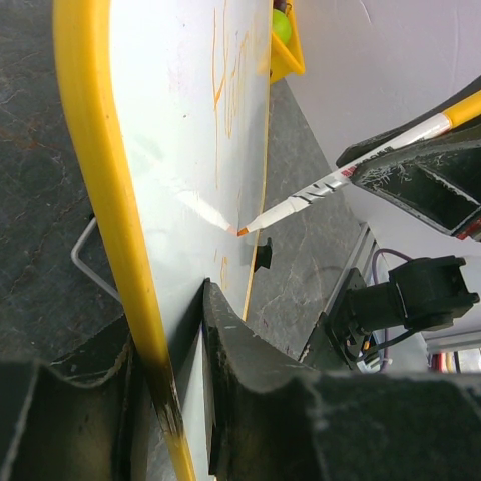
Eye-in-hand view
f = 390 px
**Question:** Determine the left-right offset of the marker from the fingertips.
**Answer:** Should be 16.5 centimeters right.

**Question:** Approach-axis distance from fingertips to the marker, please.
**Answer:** Looks like 11.1 centimeters.

